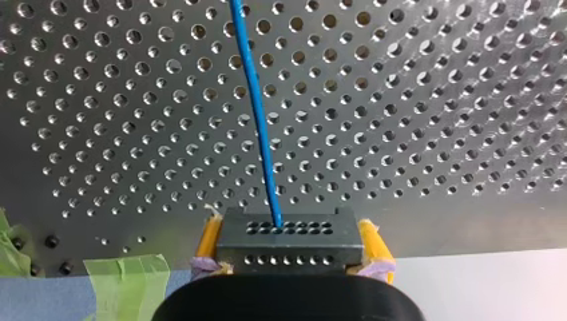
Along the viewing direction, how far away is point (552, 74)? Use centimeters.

From the lens, point (552, 74) is about 25.9cm away.

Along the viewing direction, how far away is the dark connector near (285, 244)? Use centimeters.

From the lens, the dark connector near (285, 244) is about 11.0cm away.

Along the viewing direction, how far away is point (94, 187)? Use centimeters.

From the lens, point (94, 187) is about 30.4cm away.

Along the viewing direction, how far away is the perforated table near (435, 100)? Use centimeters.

From the lens, the perforated table near (435, 100) is about 26.8cm away.

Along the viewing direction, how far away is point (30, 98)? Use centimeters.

From the lens, point (30, 98) is about 26.7cm away.

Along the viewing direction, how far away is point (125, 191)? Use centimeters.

From the lens, point (125, 191) is about 30.7cm away.

